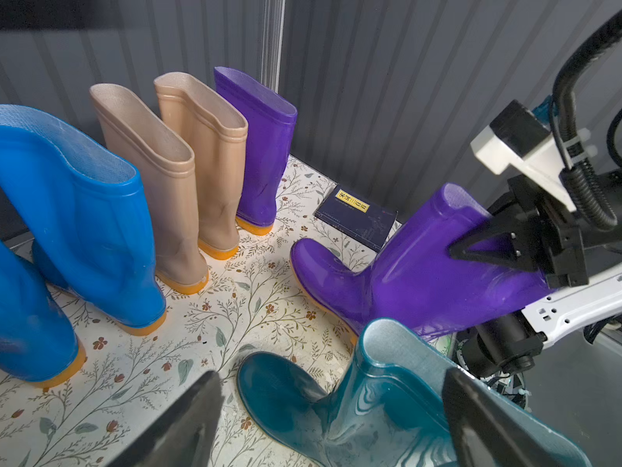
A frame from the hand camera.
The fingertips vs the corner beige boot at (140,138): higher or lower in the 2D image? In the 2D image, the fingertips appear lower than the corner beige boot at (140,138).
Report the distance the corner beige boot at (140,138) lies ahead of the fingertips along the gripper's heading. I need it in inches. Looks like 8.6 in.
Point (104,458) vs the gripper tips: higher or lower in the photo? Point (104,458) is lower in the photo.
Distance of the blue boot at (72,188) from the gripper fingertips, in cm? 29.6 cm.
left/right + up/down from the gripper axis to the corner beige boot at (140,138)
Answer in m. The gripper should go 0.195 m left and 0.048 m up.
